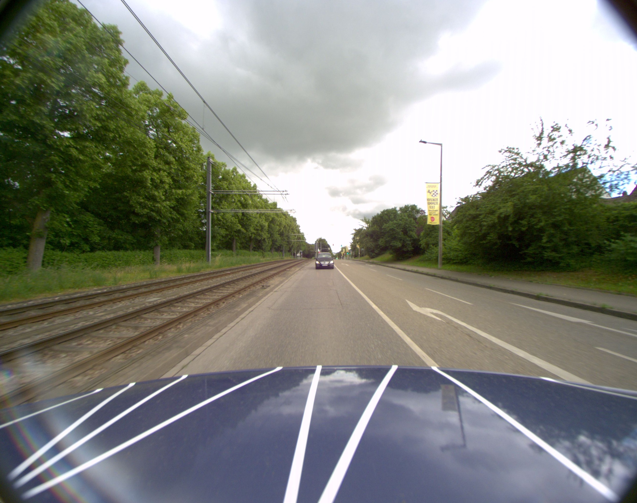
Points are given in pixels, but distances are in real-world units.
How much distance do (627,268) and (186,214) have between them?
26603 mm

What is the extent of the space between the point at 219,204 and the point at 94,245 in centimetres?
1330

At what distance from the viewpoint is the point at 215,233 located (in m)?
26.7

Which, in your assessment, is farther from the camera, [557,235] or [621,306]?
[557,235]

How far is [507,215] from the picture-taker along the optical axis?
1124 cm

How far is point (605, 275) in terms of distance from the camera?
9314 millimetres

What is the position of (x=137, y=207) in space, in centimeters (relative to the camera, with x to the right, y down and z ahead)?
(-1234, -316, 1513)

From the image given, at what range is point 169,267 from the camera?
1696cm

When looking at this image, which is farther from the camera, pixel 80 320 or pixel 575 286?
pixel 575 286

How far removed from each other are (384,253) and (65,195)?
153 ft

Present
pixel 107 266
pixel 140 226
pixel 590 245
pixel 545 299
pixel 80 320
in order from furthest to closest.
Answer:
1. pixel 140 226
2. pixel 107 266
3. pixel 590 245
4. pixel 545 299
5. pixel 80 320

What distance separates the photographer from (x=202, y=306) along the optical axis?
775 centimetres

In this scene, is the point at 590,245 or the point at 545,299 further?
the point at 590,245

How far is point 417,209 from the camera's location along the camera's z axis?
104 feet

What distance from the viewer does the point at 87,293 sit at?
9096mm

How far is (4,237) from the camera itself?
11.0m

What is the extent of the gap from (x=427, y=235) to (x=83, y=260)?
2826cm

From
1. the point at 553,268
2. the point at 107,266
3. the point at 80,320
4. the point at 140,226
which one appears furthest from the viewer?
the point at 140,226

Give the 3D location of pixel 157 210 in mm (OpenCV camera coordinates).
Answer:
(-11731, -3153, 16158)

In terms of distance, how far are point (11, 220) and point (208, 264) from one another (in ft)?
38.1

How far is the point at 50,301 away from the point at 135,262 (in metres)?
9.36

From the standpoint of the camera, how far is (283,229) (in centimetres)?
6055

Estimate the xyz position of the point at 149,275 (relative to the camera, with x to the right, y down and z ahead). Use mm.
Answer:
(-10793, 1346, 14146)
